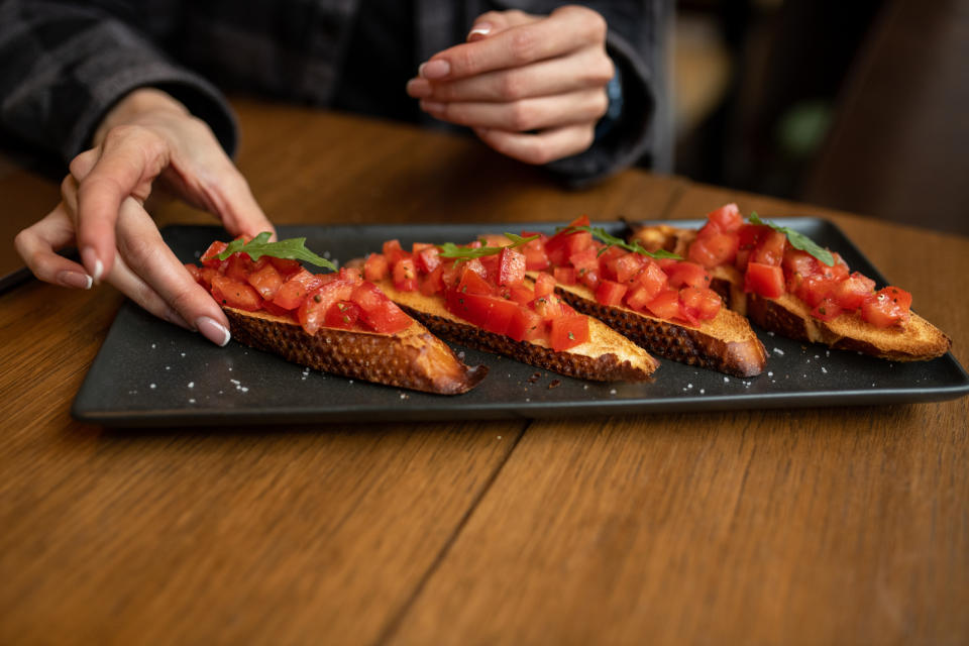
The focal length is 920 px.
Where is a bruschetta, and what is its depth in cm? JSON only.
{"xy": [800, 286], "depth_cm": 38.5}
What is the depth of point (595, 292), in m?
0.40
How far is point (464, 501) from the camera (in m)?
0.31
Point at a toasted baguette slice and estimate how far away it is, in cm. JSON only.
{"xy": [799, 313], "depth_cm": 37.9}
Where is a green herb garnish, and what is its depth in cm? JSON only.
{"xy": [276, 250], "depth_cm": 35.9}
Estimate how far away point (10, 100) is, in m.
0.49
